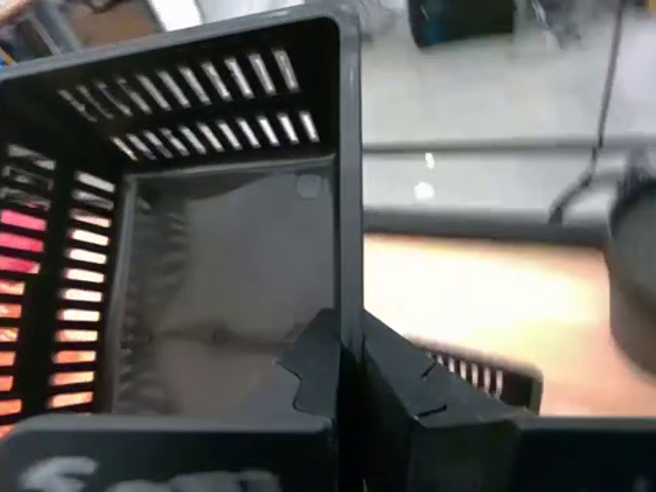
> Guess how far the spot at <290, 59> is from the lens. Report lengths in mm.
120
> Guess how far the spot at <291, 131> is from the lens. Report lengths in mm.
147
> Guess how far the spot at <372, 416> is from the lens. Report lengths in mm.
79
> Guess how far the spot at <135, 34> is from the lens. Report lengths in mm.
3219
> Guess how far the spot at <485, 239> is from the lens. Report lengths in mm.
374
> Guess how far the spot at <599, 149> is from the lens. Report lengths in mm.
1540
